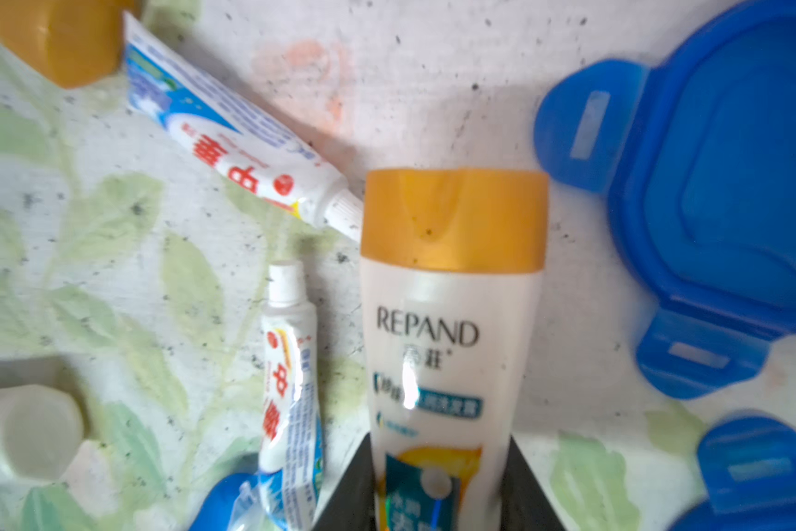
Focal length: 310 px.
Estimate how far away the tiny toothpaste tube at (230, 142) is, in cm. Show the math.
Actual size ≈ 2.3 cm
Endpoints: (213, 167), (256, 107)
Size in pixels = √((256 - 213)² + (167 - 107)²) = 74 px
Depth = focal length · actual size / size in pixels = 310 · 2.3 / 74 = 9.6 cm
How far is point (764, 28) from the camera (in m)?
0.081
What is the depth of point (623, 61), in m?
0.087
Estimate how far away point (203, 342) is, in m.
0.126
